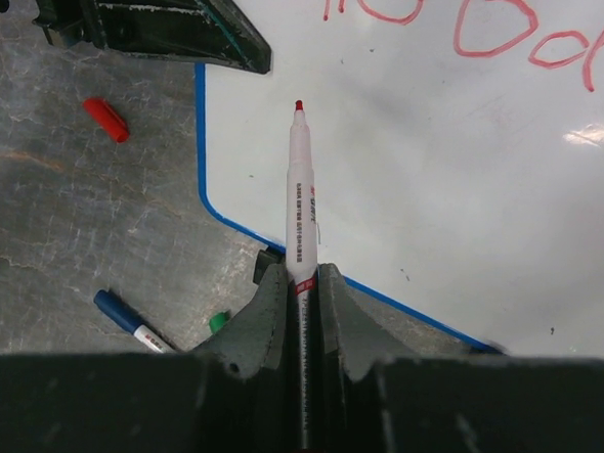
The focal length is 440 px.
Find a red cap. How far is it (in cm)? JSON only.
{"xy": [97, 107], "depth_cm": 33.9}
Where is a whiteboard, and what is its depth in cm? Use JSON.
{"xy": [531, 199], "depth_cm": 20.0}
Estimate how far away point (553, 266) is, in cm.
21.7
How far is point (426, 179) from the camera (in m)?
0.218
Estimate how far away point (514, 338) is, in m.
0.259
